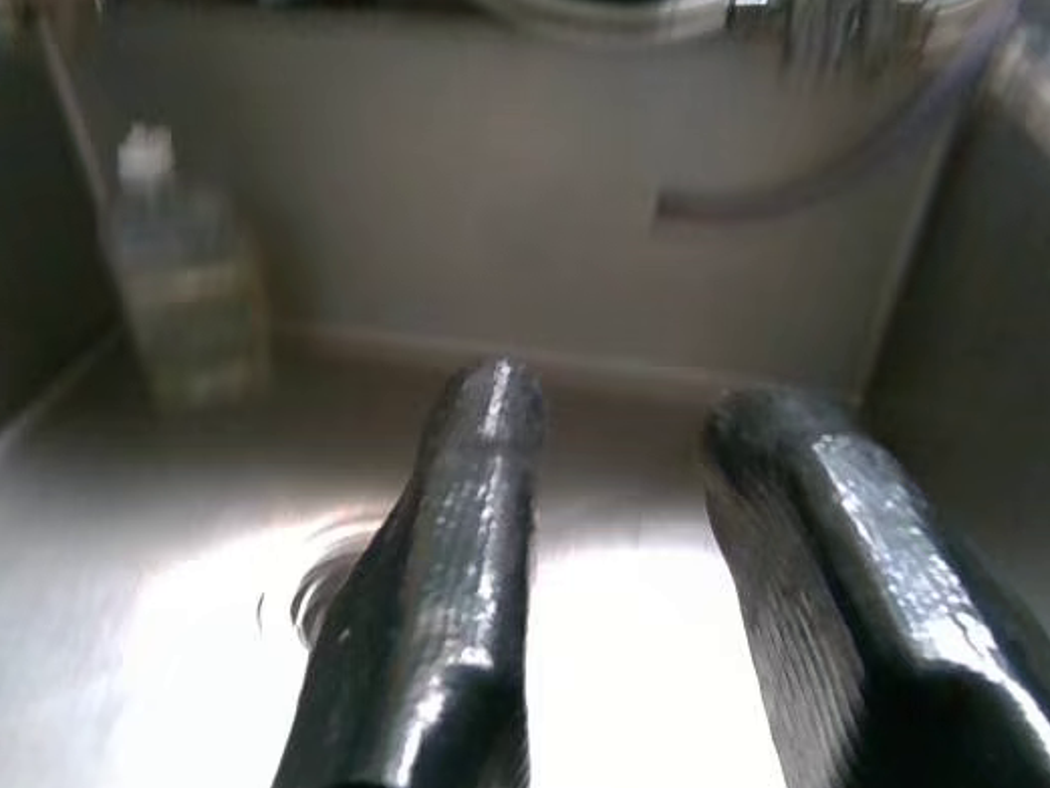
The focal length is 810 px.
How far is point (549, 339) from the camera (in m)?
0.51
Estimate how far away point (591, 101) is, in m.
0.42
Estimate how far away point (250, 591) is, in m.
0.41
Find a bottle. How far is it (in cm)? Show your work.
Pixel: (178, 299)
Opposite edges: (146, 127), (224, 402)
Apparent size = √((224 - 146)² + (402 - 127)²) = 286 px
Real size ≈ 17.4 cm
Distance = focal length × real size / apparent size = 810 × 17.4 / 286 = 49.3 cm
